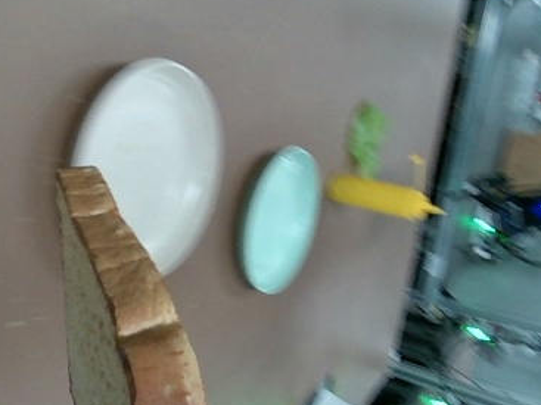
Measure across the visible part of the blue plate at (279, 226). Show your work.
Physical span ≈ 20.4 cm
Edges: (263, 290), (299, 148)
Apparent span = √((299 − 263)² + (290 − 148)²) = 146 px
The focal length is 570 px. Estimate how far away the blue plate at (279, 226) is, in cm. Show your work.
Distance from the camera = focal length × physical span ÷ apparent span = 570 × 20.4 ÷ 146 = 79.6 cm
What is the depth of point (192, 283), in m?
0.667
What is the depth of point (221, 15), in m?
0.585
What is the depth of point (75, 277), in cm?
18.0
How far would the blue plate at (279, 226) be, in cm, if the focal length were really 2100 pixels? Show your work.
Distance from the camera = focal length × physical span ÷ apparent span = 2100 × 20.4 ÷ 146 = 293.4 cm
